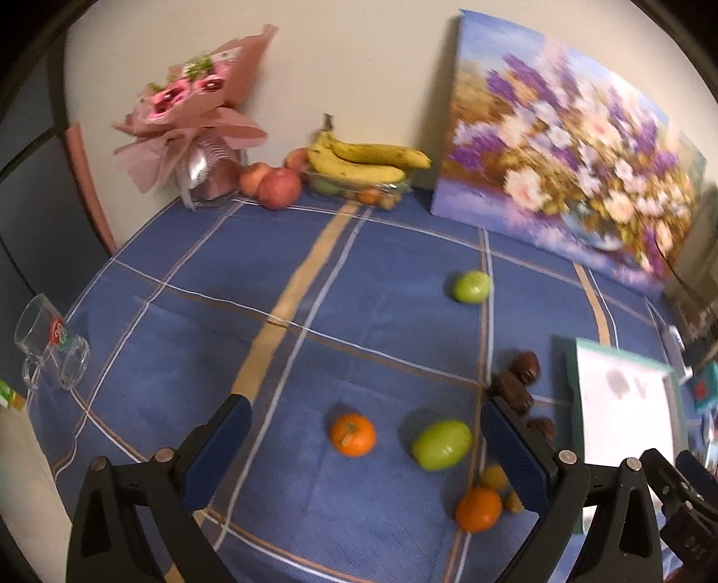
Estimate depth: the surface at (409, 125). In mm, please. It's about 405 mm away.
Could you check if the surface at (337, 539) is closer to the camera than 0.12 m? No.
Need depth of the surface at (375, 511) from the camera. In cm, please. Looks like 18.4 cm.
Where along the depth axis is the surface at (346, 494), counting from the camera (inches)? Somewhere near 7.6 in.
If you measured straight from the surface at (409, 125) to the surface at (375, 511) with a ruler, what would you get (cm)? ~55.4 cm
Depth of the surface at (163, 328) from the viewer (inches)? Somewhere near 11.0 in.
